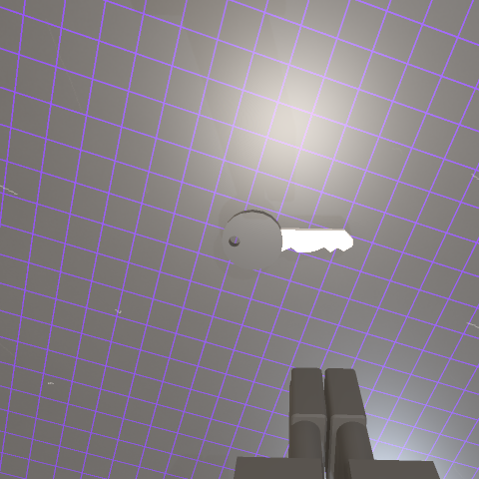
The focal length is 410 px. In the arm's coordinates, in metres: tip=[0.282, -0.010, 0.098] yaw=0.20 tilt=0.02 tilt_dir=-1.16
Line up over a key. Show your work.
Key: pixel (274, 239)
Where the gripper would land: (314, 331)
Error right in the image ≈ -0.016 m
Error up in the image ≈ 0.038 m
Image right, in the arm's axes = (cos(yaw), sin(yaw)) = (cos(0.20), sin(0.20)) = (0.980, 0.199)
Image up, in the arm's axes = (-sin(yaw), cos(yaw)) = (-0.199, 0.980)
Move = error right · image right + error up · image up = -0.016 · (0.980, 0.199) + 0.038 · (-0.199, 0.980) = (-0.023, 0.034) m
Target = tip + move = (0.282, -0.010) + (-0.023, 0.034) = (0.259, 0.024) m
Length of the move = √((-0.023)² + 0.034²) = 0.041 m
Lined up before the move (within 0.02 m)? 0.041 ≥ 0.02, so no
